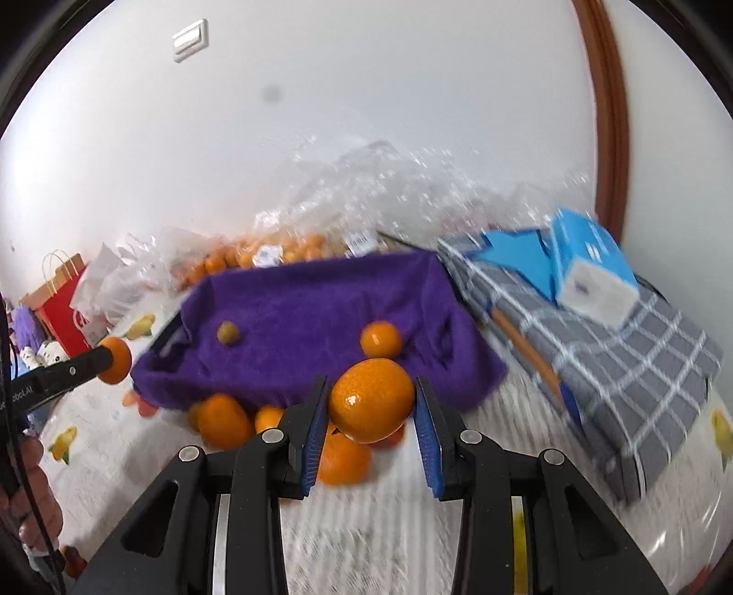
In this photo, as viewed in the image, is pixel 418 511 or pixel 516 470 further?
pixel 418 511

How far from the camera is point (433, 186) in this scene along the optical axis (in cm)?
42.7

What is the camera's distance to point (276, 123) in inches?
16.04

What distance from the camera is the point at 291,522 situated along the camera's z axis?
138mm

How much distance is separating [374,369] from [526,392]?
0.155 m

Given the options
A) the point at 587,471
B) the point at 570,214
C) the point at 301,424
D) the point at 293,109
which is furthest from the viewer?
the point at 293,109

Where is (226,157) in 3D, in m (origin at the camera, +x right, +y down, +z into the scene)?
(-0.287, -0.303, 0.441)

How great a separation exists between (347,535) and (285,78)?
0.612 metres

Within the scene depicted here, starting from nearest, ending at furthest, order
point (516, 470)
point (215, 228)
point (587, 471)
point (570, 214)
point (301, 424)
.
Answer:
point (516, 470)
point (301, 424)
point (587, 471)
point (570, 214)
point (215, 228)

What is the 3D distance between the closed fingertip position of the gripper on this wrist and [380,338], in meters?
0.100

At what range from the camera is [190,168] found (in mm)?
450

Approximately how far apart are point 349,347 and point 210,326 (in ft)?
0.635

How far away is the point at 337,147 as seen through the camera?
43.0cm

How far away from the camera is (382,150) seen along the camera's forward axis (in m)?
0.425

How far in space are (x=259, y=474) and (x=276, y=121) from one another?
537 mm

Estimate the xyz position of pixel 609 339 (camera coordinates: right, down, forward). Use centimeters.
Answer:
(22.9, 2.7, 20.0)

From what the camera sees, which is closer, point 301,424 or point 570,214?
point 301,424

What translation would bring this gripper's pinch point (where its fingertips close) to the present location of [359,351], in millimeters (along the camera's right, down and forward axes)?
(-12, 0, 128)

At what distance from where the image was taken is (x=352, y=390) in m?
0.105

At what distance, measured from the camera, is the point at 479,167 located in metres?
0.422

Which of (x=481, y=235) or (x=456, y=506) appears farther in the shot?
(x=481, y=235)

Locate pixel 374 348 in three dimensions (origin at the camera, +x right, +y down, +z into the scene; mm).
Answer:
(2, 30, 227)

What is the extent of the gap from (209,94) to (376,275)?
1.662 ft

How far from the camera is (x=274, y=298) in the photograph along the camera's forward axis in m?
0.358

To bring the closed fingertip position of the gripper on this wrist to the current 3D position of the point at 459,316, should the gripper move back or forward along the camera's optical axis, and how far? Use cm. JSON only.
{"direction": "forward", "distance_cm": 10.2}

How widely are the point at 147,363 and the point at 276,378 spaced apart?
154 mm

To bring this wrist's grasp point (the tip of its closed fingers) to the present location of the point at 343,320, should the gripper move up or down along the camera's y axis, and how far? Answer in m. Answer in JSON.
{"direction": "up", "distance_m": 0.027}
